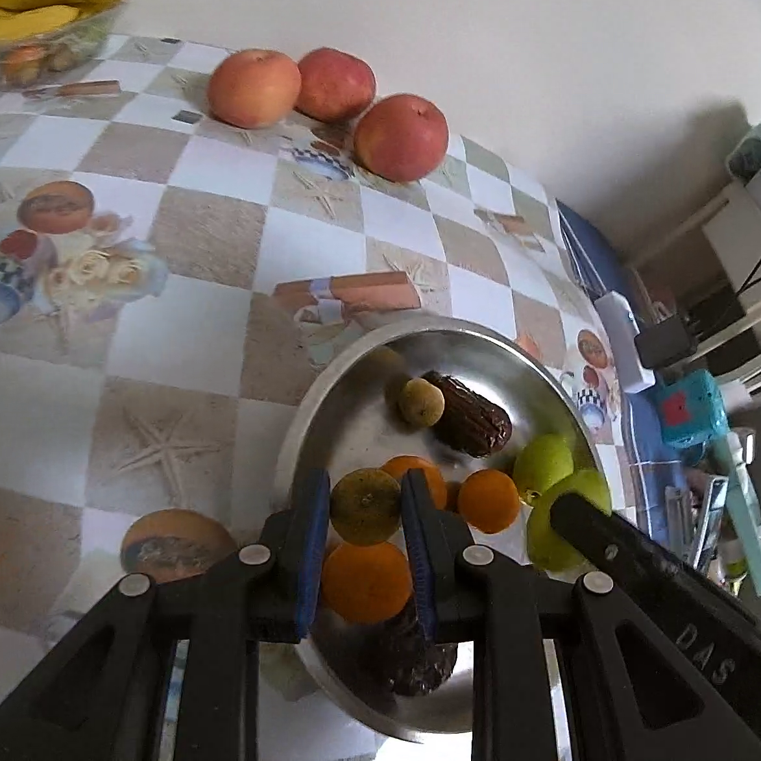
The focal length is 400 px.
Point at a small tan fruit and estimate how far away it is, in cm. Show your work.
Position in the image: (420, 401)
Opposite edges: (400, 390), (439, 418)
Size in the image = sqrt((439 - 400)**2 + (418 - 390)**2) = 48 px
True size ~ 2.6 cm
Depth = focal length * true size / size in the image = 400 * 2.6 / 48 = 21.7 cm
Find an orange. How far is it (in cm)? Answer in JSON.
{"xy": [367, 583], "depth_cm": 14.1}
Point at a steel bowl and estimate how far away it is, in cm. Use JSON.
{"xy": [309, 411], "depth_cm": 15.6}
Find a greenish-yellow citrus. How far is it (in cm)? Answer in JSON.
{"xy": [365, 505], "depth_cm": 12.0}
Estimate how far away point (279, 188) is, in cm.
23.3
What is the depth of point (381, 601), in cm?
14.0
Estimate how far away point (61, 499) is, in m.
0.12
